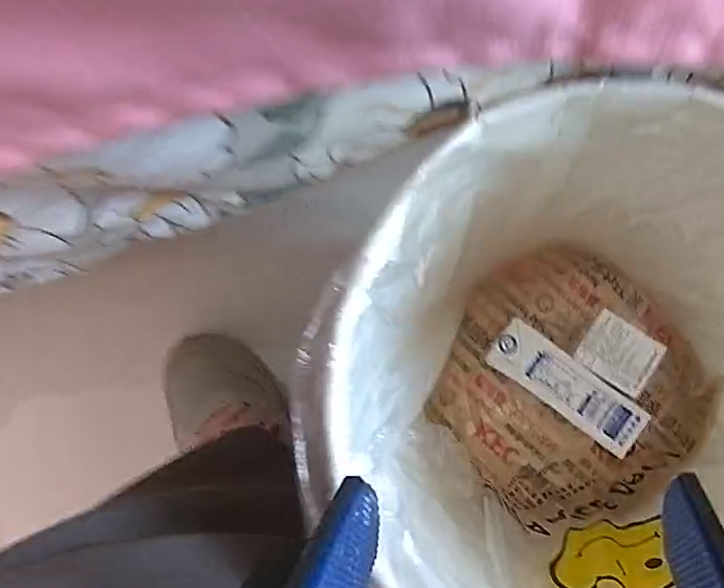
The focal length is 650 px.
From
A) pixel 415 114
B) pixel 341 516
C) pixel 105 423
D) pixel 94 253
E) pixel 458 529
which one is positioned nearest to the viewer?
pixel 341 516

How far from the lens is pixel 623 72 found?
19.8cm

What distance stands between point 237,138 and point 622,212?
0.848 ft

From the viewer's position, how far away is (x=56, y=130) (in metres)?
0.096

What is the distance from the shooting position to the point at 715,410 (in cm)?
38.9

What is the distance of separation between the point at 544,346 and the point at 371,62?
35.6 centimetres

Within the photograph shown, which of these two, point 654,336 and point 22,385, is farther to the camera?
point 22,385

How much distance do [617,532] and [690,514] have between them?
30.3cm

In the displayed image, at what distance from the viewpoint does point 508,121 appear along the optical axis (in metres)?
0.207

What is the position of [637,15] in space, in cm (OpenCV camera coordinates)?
(4.1, -4.5, 8.7)

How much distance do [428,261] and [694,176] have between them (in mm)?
125

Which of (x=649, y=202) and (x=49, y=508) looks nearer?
(x=649, y=202)

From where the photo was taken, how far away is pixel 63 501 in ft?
1.653

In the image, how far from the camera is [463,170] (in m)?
0.226

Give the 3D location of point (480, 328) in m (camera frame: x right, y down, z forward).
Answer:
(0.081, 0.024, 0.436)

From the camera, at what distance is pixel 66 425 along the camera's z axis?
0.508 m

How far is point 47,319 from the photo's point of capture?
0.518 metres

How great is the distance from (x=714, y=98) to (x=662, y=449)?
0.291 meters

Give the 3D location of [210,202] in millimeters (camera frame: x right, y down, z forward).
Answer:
(-52, -31, 213)

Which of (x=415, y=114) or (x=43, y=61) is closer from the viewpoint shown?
(x=43, y=61)

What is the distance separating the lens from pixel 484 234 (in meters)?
0.334

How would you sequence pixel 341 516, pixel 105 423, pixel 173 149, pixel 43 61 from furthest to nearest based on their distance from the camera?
pixel 105 423 → pixel 173 149 → pixel 341 516 → pixel 43 61

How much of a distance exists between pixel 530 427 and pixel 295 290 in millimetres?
206
